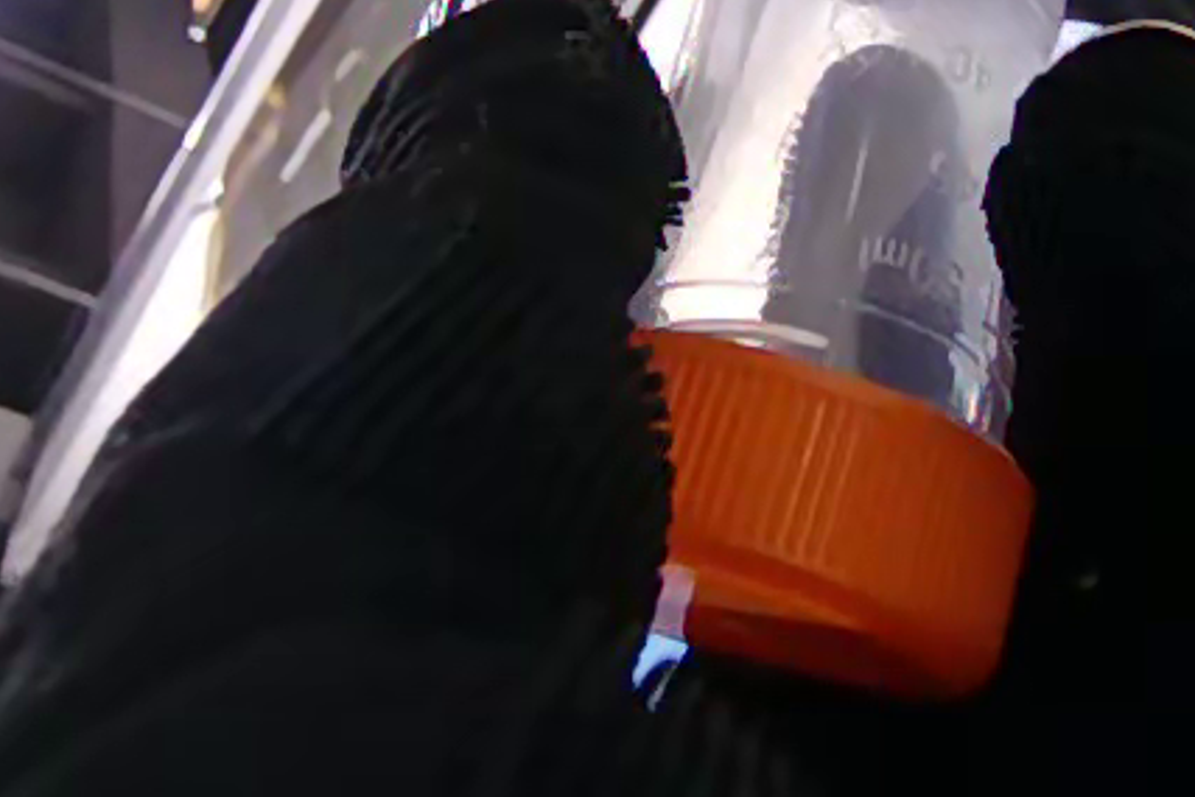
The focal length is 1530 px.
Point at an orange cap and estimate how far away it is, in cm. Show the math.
Location: (846, 543)
Edges: (782, 666), (850, 374)
Size in pixels = sqrt((850 - 782)^2 + (666 - 374)^2) = 300 px
Physical size ≈ 2.1 cm
Depth = focal length * physical size / size in pixels = 1530 * 2.1 / 300 = 10.7 cm
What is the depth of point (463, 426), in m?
0.07
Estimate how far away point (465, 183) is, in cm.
8.5
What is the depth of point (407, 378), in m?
0.07
